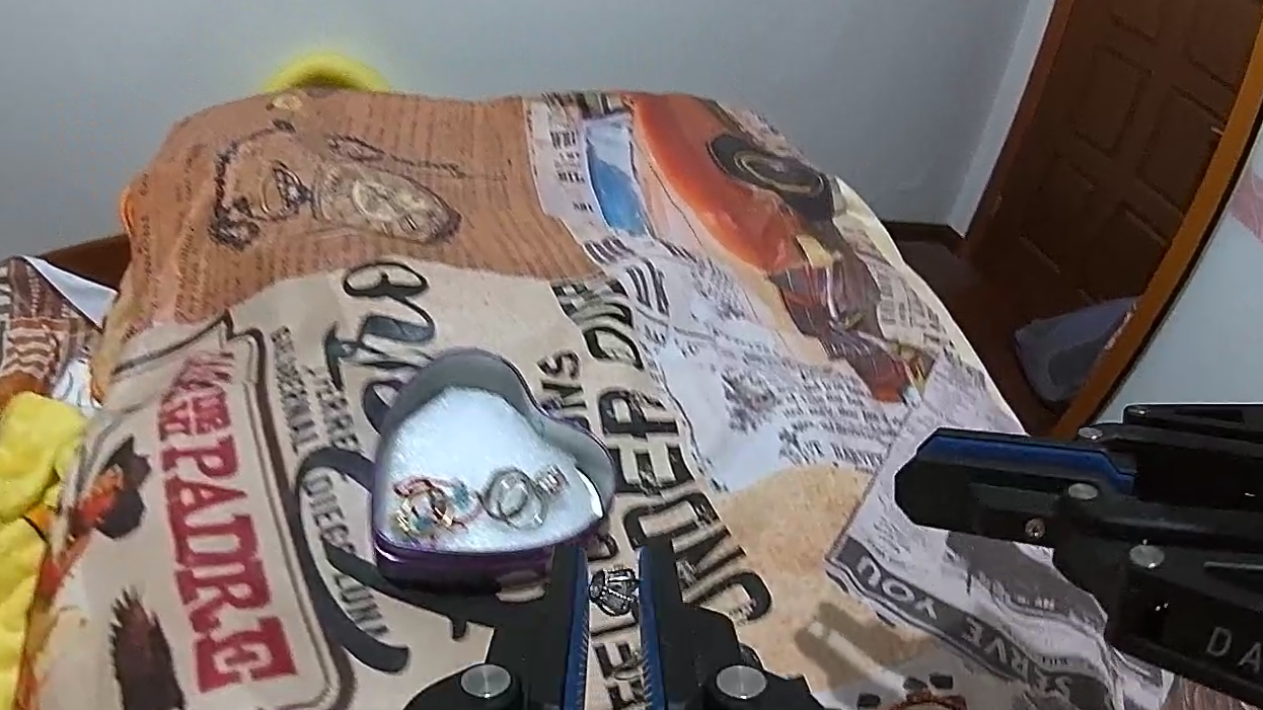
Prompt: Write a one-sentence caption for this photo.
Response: A robotic gripper hovers over a bed with a newspaper-style print, beside an open heart-shaped container of rings.

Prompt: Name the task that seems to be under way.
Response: Sorting jewelry with a gripper

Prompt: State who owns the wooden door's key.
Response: Can't tell from the photo

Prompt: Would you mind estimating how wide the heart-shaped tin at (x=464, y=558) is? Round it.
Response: 10 centimeters

